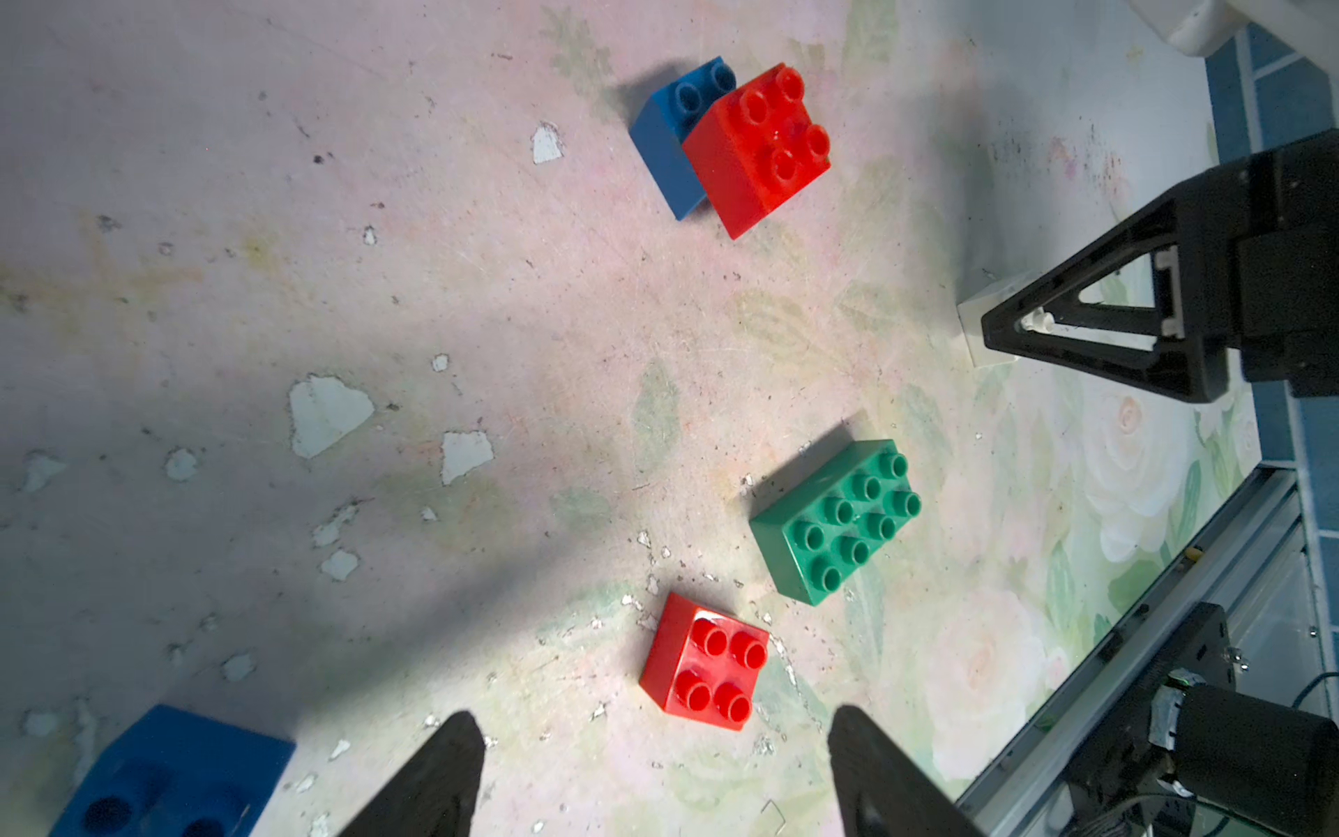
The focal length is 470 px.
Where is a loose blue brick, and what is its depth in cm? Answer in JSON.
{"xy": [174, 785], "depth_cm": 9.4}
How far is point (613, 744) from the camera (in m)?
0.153
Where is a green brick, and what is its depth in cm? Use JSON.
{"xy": [834, 521], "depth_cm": 16.3}
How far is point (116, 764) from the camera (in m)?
0.091
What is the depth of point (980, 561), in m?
0.233
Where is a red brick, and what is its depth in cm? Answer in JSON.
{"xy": [706, 662], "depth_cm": 14.7}
